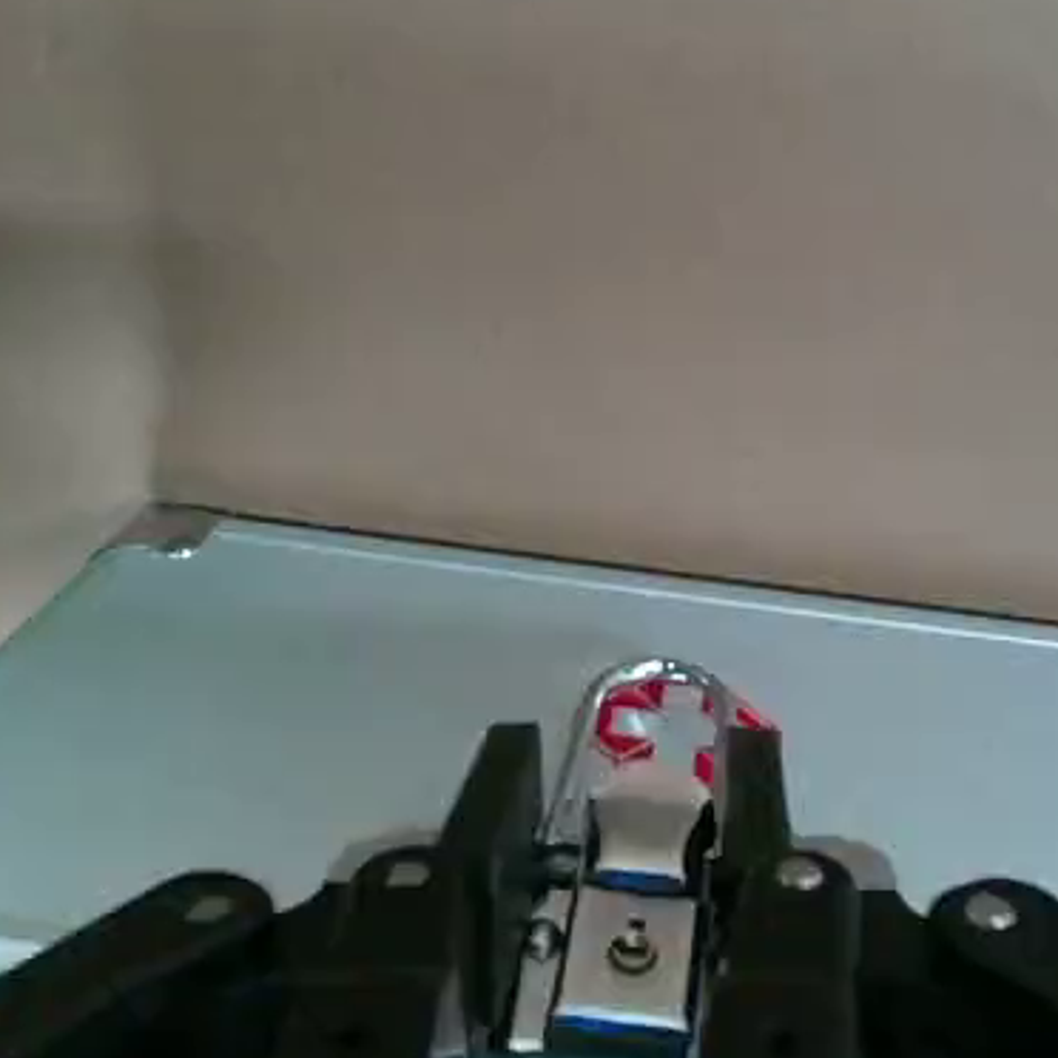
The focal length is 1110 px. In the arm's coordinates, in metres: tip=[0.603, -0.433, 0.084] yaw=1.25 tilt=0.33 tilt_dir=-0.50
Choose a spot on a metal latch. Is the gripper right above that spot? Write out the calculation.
Metal latch: pixel (641, 908)
Spot straight below the gripper: (637, 785)
Gap right in the picture: about 0.003 m
Gap up in the picture: about -0.002 m
Picture right, in the arm's axes = (cos(yaw), sin(yaw)) = (cos(1.25), sin(1.25)) = (0.315, 0.949)
Picture up, in the arm's axes = (-sin(yaw), cos(yaw)) = (-0.949, 0.315)
Move = gap right * picture right + gap up * picture up = 0.003 * (0.315, 0.949) + (-0.002) * (-0.949, 0.315) = (0.003, 0.002) m
Target = tip + move = (0.603, -0.433) + (0.003, 0.002) = (0.606, -0.431) m
Length of the move = sqrt(0.003^2 + 0.002^2) = 0.004 m
Lined up (within 0.02 m)? 0.004 < 0.02, so yes
